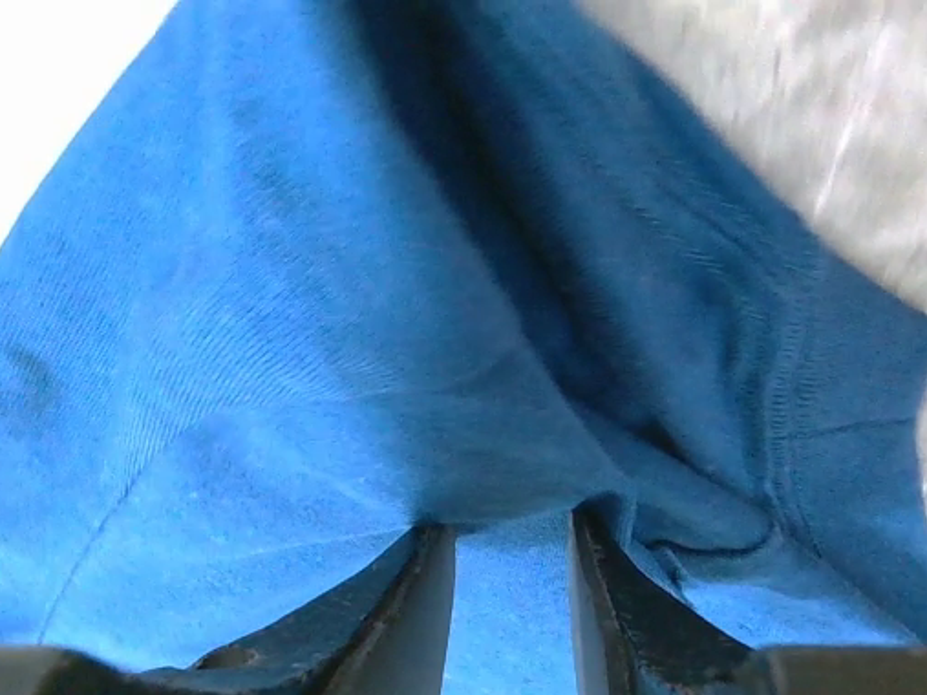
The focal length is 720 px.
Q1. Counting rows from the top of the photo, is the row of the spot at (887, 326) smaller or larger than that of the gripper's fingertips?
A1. smaller

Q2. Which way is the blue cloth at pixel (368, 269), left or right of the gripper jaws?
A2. left

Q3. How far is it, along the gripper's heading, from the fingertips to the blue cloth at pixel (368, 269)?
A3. 0.7 centimetres

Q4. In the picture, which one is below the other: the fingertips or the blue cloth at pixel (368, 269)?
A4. the fingertips

